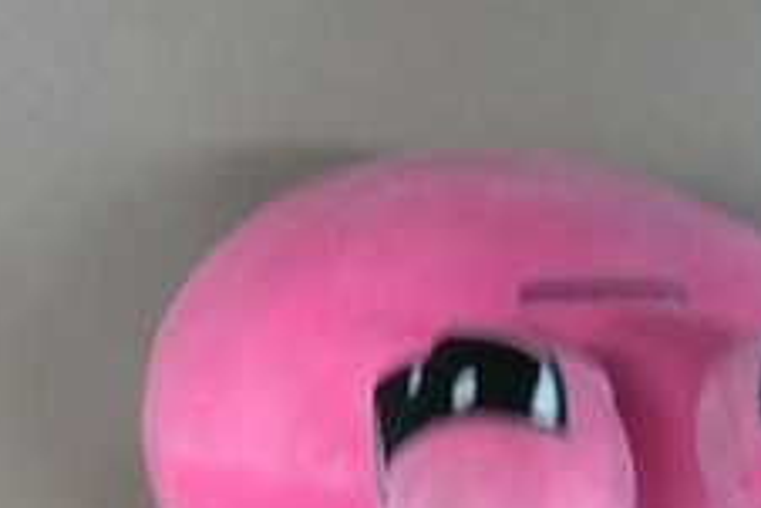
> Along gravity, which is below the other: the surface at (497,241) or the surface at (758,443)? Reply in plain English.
It's the surface at (497,241).
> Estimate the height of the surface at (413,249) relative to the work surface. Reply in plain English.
It's 3.8 inches up.
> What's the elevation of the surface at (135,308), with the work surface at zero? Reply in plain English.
Its height is 0.0 inches.
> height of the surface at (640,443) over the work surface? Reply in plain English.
It's 5.2 inches up.
